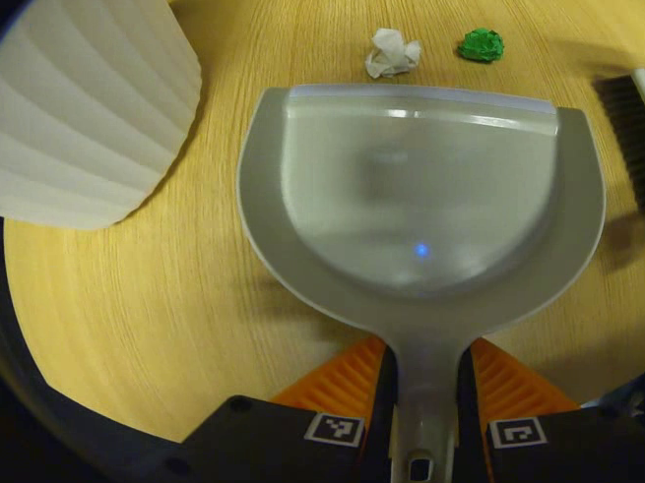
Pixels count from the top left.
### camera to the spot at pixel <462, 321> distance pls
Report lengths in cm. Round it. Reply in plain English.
Estimated at 13 cm.

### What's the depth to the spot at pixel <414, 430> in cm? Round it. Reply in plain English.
Looks like 11 cm.

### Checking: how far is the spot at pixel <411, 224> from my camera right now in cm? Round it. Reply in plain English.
Close to 16 cm.

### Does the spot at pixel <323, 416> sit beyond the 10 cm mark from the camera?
no

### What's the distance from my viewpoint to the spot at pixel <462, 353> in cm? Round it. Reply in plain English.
Close to 12 cm.

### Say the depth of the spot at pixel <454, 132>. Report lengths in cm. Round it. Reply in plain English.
15 cm, roughly.

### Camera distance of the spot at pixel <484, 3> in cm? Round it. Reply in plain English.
The camera is 20 cm from the spot at pixel <484, 3>.

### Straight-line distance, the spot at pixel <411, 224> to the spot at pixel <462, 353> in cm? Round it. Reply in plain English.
8 cm

